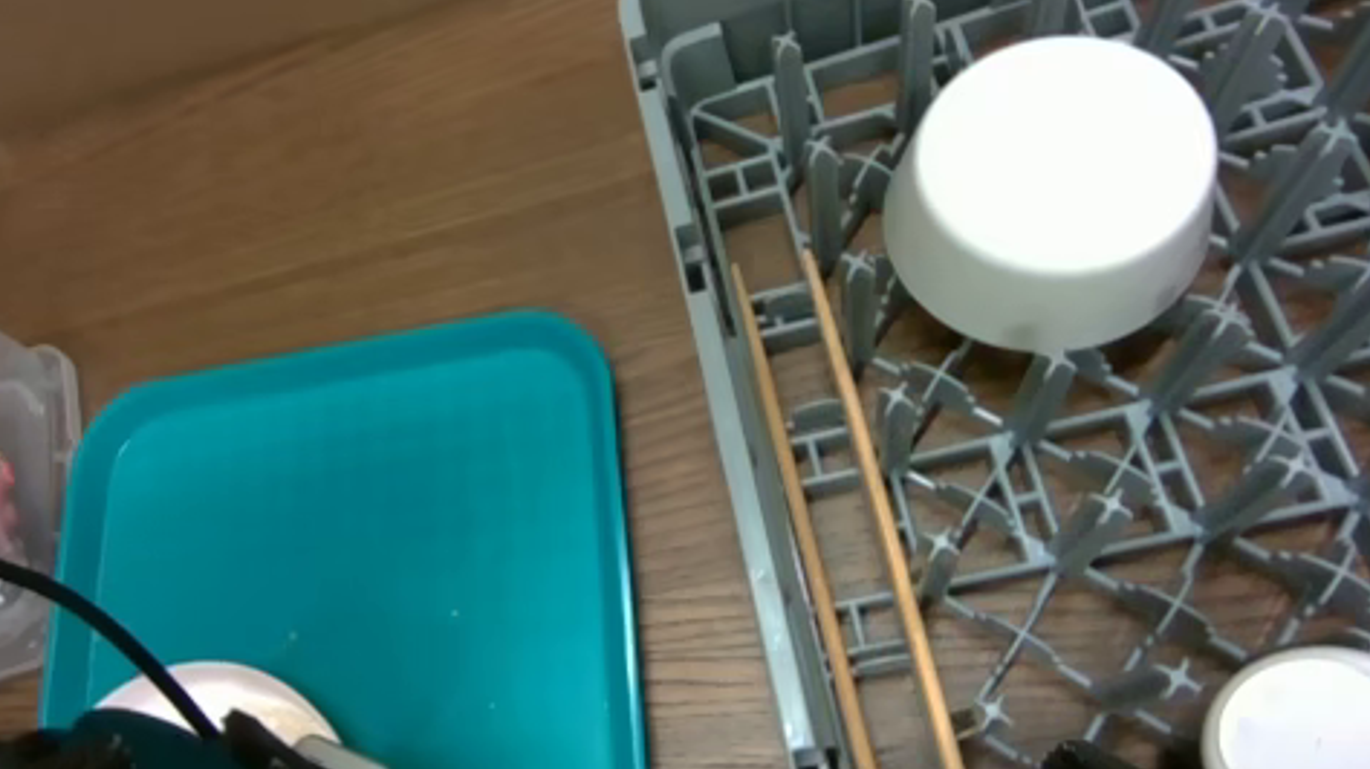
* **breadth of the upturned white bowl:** 10.5cm
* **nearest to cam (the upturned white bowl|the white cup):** the white cup
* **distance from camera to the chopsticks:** 36.5cm
